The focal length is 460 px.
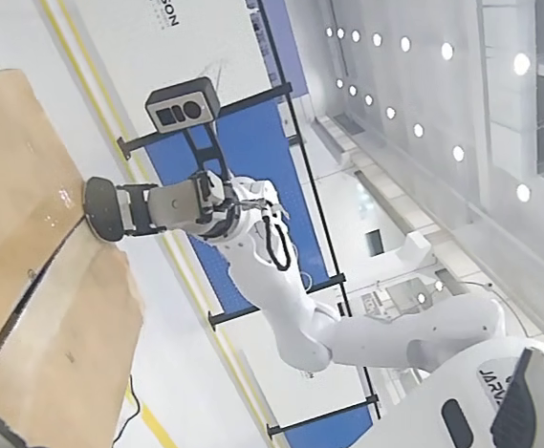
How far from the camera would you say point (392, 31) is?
7.253 meters

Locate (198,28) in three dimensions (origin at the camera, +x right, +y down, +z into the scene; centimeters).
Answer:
(-41.8, -110.5, 296.0)

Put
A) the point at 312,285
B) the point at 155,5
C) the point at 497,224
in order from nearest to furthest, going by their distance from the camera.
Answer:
1. the point at 155,5
2. the point at 312,285
3. the point at 497,224

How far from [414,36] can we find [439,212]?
243.1 centimetres

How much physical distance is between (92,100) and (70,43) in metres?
0.318

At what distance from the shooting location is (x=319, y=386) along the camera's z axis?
3802mm

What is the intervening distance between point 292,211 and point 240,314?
93.2 cm

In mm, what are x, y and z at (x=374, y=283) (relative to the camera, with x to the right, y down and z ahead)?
(1485, 841, 6604)

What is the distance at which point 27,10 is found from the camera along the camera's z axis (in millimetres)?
2528

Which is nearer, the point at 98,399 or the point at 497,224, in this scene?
the point at 98,399

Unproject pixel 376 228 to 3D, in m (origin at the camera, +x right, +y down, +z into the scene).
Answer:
(1.556, 0.067, 6.950)

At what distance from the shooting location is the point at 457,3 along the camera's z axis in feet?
19.462

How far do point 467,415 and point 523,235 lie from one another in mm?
6304

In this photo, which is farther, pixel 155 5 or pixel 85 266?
pixel 155 5

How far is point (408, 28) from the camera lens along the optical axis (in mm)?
6929

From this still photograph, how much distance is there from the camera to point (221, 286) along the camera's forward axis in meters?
3.606

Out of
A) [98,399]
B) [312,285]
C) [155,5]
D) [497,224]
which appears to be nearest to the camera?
[98,399]

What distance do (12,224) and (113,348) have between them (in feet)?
0.423

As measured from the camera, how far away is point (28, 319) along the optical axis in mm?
272

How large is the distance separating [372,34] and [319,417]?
6.010 m

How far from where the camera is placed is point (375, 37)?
24.838 feet

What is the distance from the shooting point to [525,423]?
0.305 feet
